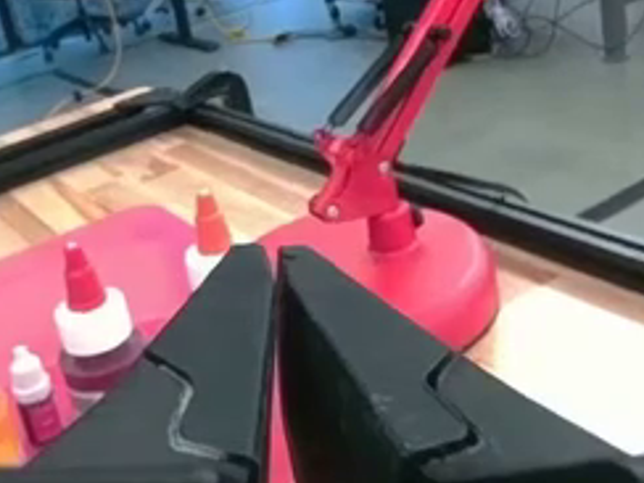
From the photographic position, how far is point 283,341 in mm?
94

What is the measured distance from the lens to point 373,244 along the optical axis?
46.4cm

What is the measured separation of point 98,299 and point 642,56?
3090 mm

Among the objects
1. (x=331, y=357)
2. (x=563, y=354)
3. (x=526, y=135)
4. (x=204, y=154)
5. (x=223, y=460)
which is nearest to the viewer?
(x=223, y=460)

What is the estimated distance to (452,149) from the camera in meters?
2.63

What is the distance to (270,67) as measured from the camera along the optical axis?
357.9cm

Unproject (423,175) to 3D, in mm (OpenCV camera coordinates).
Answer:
(62, -43, 559)

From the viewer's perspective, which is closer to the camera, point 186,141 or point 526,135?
point 186,141

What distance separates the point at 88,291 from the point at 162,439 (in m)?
0.26

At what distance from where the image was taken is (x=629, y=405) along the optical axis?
37.7 centimetres

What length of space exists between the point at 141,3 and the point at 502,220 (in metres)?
4.01

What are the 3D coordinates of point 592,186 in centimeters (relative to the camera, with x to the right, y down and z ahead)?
(67.1, -14.7, 227.5)

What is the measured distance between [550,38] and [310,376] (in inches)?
141.33

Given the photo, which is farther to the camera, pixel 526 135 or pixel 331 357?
pixel 526 135

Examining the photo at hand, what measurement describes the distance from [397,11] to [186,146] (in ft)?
9.60

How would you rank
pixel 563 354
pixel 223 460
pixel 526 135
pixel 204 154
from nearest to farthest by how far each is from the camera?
pixel 223 460, pixel 563 354, pixel 204 154, pixel 526 135

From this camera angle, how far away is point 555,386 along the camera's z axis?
1.294 ft

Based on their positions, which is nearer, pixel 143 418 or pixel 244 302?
pixel 143 418

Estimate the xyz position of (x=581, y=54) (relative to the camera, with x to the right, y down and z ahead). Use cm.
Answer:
(92.8, -68.5, 320.5)

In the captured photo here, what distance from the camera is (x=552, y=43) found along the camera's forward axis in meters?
3.40

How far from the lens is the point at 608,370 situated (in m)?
0.40

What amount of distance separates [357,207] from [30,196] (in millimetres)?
371

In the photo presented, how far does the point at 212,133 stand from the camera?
76.6 centimetres
